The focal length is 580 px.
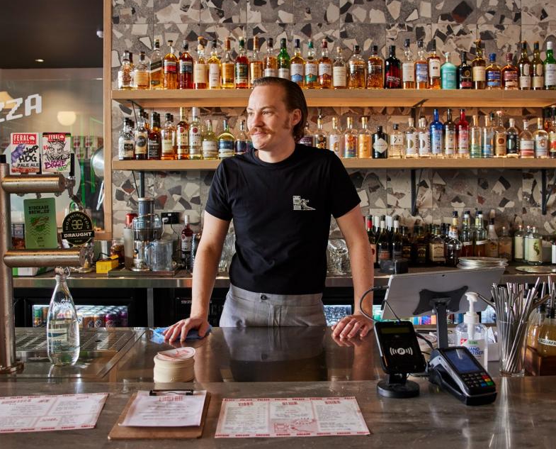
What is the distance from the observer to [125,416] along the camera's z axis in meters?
1.12

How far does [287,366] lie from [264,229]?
0.87m

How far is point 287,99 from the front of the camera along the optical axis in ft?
7.27

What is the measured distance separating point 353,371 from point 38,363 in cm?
81

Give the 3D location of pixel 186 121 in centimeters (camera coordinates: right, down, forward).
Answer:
(-62, -70, 394)

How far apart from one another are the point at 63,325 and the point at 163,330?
449 mm

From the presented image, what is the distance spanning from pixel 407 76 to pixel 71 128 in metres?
2.88

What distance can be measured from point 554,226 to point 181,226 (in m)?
2.65

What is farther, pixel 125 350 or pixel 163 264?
pixel 163 264

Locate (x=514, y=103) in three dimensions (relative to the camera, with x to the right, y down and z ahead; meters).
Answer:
(1.61, -0.82, 3.91)

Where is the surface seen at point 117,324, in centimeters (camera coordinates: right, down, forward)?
(-96, 59, 349)

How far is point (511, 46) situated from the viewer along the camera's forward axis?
4017 millimetres

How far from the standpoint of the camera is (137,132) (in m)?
3.77

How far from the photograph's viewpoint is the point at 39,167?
4.29 metres

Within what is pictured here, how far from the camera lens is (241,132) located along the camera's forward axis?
402cm

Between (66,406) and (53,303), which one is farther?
(53,303)

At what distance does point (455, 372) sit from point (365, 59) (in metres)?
3.12

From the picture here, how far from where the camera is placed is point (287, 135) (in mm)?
2307

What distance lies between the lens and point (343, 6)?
4007mm

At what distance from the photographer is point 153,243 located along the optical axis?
3670mm

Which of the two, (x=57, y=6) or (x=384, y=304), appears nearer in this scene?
(x=384, y=304)

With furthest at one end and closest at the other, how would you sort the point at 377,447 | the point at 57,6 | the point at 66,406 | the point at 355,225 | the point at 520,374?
the point at 57,6
the point at 355,225
the point at 520,374
the point at 66,406
the point at 377,447

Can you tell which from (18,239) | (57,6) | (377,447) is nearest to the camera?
(377,447)
